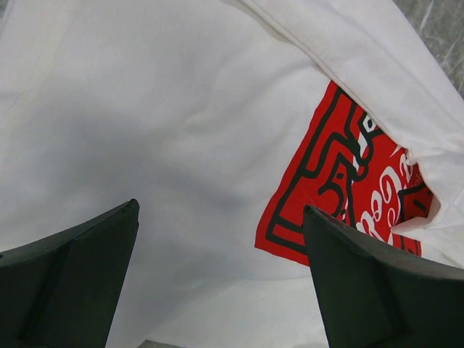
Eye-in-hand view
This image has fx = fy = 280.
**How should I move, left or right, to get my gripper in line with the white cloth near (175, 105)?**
left

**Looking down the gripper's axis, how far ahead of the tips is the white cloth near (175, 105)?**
78 mm

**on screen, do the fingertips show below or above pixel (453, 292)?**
above

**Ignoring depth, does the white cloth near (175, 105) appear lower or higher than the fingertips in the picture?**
higher

